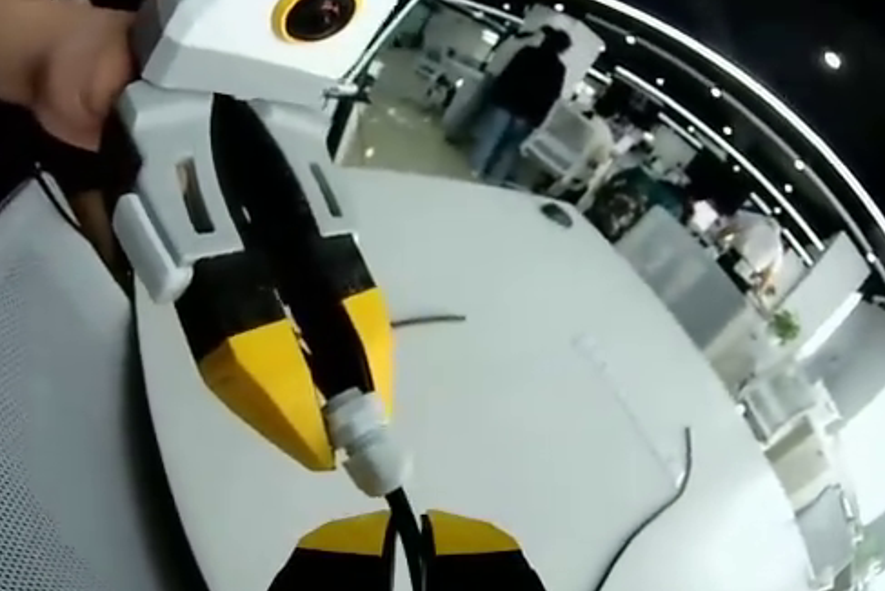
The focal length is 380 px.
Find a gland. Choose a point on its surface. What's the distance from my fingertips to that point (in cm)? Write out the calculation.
Where the fingertips would meet: at (406, 501), depth ≈ 12.5 cm
Gland: at (369, 444), depth ≈ 11.0 cm
Ahead = object depth − fingertip depth = 11.0 − 12.5 = -1.5 cm
Right of the fingertips ≈ -1.2 cm
Down from the fingertips ≈ -2.7 cm
Straight-line distance = √(ahead² + right² + down²) = √((-1.5)² + (-1.2)² + (-2.7)²) = 3.3 cm
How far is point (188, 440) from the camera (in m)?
0.257
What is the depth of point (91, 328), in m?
0.247
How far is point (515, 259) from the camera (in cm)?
66.5
